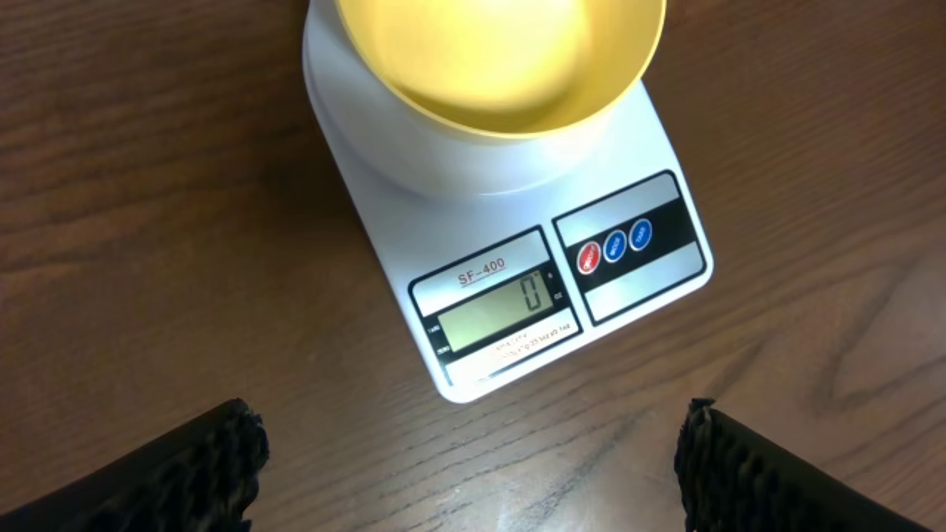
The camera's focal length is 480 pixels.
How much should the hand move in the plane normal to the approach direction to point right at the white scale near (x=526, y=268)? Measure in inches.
Go 0.9 inches to the right and 1.1 inches down.
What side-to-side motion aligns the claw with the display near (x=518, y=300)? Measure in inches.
That's 0.8 inches to the right.
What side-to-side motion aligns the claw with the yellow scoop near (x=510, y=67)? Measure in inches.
That's 0.6 inches to the right.
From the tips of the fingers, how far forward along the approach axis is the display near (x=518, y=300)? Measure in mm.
122 millimetres ahead.
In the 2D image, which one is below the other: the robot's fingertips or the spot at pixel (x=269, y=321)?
In the 2D image, the robot's fingertips are below the spot at pixel (x=269, y=321).
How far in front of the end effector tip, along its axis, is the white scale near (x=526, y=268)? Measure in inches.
Estimated 5.1 inches.
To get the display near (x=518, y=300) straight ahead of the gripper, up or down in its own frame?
In the gripper's frame, pointing straight at the display near (x=518, y=300) requires the gripper to move down.
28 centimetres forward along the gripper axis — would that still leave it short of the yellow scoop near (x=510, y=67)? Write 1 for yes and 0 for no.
0
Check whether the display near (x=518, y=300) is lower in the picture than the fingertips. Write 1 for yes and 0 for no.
0.
